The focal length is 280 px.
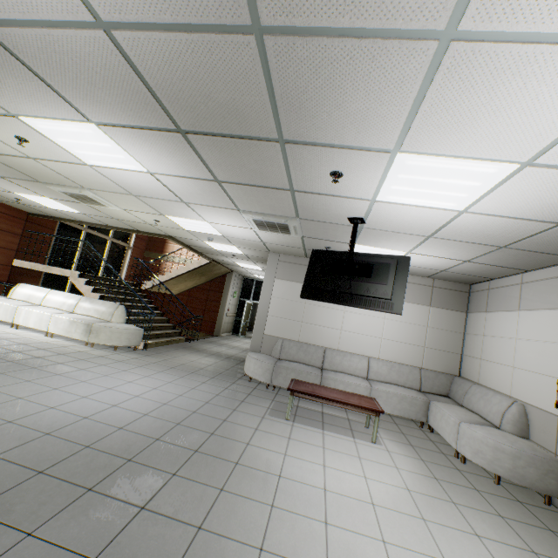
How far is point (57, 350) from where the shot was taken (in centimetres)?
605

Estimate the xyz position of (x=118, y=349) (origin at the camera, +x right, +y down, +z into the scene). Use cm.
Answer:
(-417, 182, 723)

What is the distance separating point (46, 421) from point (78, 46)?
3.75 m

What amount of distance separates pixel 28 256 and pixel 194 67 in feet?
34.6

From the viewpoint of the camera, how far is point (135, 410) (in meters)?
3.97

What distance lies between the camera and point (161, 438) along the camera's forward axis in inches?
133

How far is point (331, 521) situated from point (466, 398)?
4430mm

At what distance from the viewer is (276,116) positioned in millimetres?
2256

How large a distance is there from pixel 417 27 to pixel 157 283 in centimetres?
1174

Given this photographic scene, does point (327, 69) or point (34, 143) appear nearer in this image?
point (327, 69)

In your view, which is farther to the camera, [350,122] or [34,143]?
[34,143]

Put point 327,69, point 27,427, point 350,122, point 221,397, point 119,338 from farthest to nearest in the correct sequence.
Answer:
point 119,338, point 221,397, point 27,427, point 350,122, point 327,69

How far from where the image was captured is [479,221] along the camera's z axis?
337 centimetres

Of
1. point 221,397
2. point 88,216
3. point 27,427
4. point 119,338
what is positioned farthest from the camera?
point 88,216

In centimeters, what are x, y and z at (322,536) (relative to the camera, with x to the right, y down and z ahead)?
(36, 216, 234)

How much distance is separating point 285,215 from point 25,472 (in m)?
4.10

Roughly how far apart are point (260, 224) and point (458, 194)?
3093 millimetres

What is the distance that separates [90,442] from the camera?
3002 millimetres

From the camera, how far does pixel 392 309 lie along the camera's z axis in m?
3.80

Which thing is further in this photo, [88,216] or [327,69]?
[88,216]

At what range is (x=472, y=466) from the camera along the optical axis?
432 centimetres

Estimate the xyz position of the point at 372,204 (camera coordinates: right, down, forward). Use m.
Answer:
(1.18, -0.94, 3.50)

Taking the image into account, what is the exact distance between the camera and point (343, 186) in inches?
124
